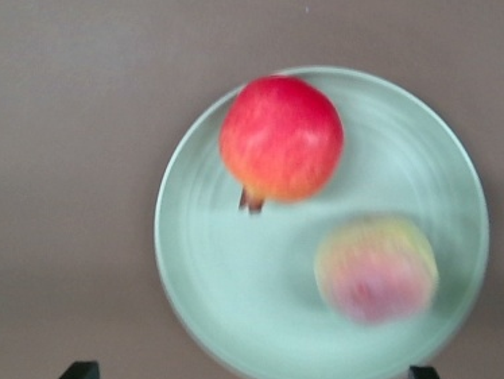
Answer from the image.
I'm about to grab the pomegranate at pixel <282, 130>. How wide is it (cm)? 7.3 centimetres
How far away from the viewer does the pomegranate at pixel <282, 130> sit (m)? 0.300 metres
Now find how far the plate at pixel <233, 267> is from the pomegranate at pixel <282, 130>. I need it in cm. 12.9 centimetres
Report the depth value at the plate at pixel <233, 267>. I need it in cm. 38.3 centimetres
